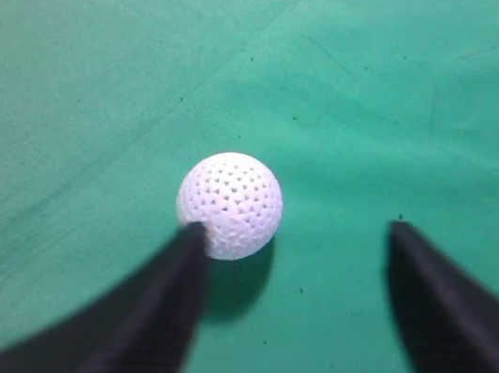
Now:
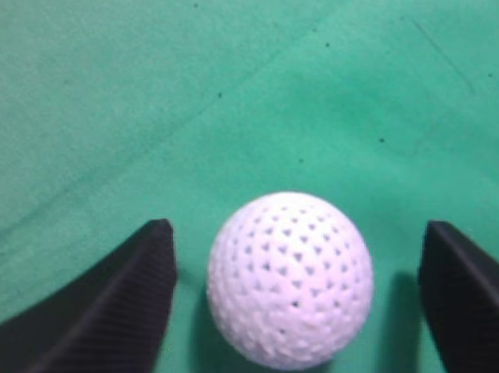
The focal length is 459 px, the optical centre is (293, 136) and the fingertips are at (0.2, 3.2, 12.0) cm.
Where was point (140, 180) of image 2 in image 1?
[132, 160]
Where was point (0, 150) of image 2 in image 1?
[37, 149]
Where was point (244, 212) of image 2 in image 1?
[197, 166]
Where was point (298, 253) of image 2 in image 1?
[226, 181]
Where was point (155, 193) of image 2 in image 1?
[143, 167]
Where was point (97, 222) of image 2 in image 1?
[106, 189]
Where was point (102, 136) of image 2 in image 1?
[105, 134]
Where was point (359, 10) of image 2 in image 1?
[272, 34]
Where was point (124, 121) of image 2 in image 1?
[118, 123]
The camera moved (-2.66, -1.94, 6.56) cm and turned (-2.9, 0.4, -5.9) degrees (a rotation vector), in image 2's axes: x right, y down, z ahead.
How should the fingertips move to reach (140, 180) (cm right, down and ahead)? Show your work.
Same point in image 1: (132, 160)
Lens distortion: small
Corrected for the turn = (132, 160) rotated by (2.9, -0.4, 5.9) degrees = (128, 120)
Shift in y = 120 - 180 = -60 px
Pixels from centre = 120 - 136 = -16 px
Depth = (focal length * move down - pixels from centre * move ahead) / shift = (459 * (-1.94) - (-16) * 6.56) / (-60) = (-890.46 - (-104.96)) / (-60) = -785.5 / (-60) = 13.1 cm
Right of the camera = (x - centre x) * depth / focal length = (140 - 293) * 13.1 / 459 = -4.4 cm
Down from the camera = (y - centre y) * depth / focal length = (180 - 136) * 13.1 / 459 = 1.3 cm
Offset = (right, down, depth) - fingertips = (-4.4, 1.3, 13.1) - (0.2, 3.2, 12.0) = (-4.6, -1.9, 1.1) cm
If I closed now, would that point be between the fingertips? no
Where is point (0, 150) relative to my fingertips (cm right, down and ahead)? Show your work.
Same point in image 1: (37, 149)
Lens distortion: small
Corrected for the turn = (37, 149) rotated by (2.9, -0.4, 5.9) degrees = (34, 99)
Shift in y = 99 - 150 = -51 px
Pixels from centre = 99 - 136 = -37 px
Depth = (focal length * move down - pixels from centre * move ahead) / shift = (459 * (-1.94) - (-37) * 6.56) / (-51) = (-890.46 - (-242.72)) / (-51) = -647.74 / (-51) = 12.7 cm
Right of the camera = (x - centre x) * depth / focal length = (0 - 293) * 12.7 / 459 = -8.1 cm
Down from the camera = (y - centre y) * depth / focal length = (150 - 136) * 12.7 / 459 = 0.4 cm
Offset = (right, down, depth) - fingertips = (-8.1, 0.4, 12.7) - (0.2, 3.2, 12.0) = (-8.3, -2.8, 0.7) cm
If I closed now, would that point be between the fingertips? no
